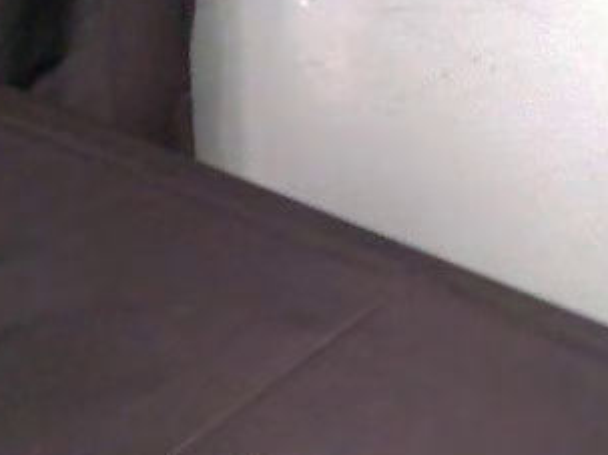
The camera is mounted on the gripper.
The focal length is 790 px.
distance from the surface at 532,123 to the surface at 213,233 (meters)?
Answer:
0.356 m
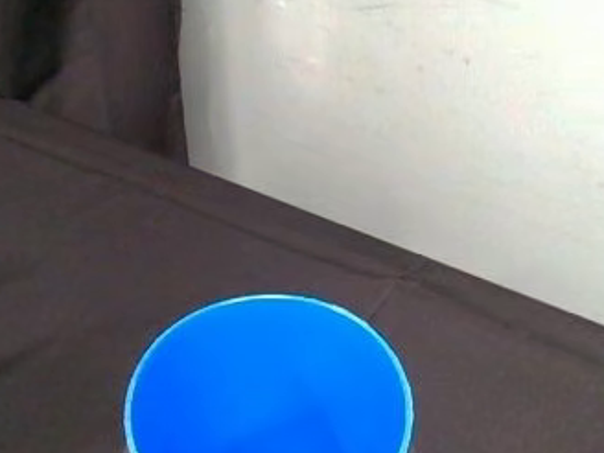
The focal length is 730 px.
distance from the surface at 442,326 to the surface at 450,151 (meters)?
Answer:
0.376 m
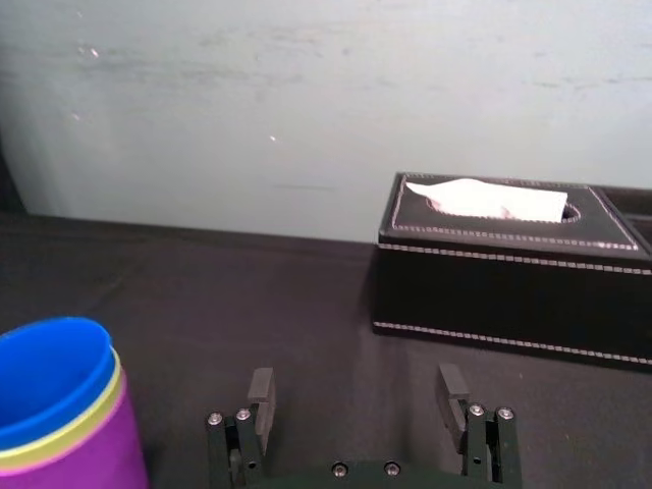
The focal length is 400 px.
distance from the surface at 156,454 to the surface at 453,341 (meters)?
Answer:
0.224 m
